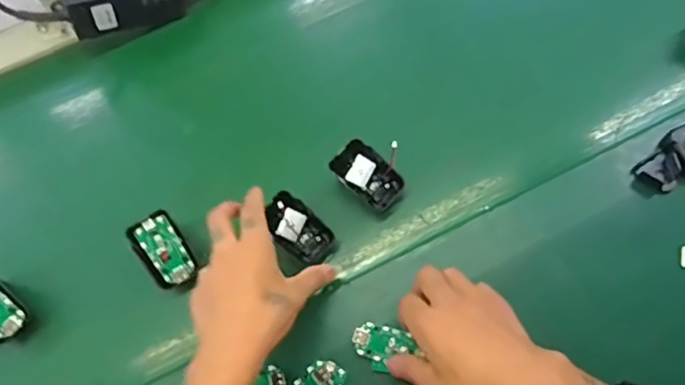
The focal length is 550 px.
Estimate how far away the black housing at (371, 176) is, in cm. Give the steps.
Opposite edges: (340, 151), (396, 201)
True size: about 7.3 cm
Size in the image = sqrt((396 - 340)^2 + (201 - 151)^2) = 75 px
Distance = focal length * true size / size in the image = 550 * 7.3 / 75 = 53.5 cm
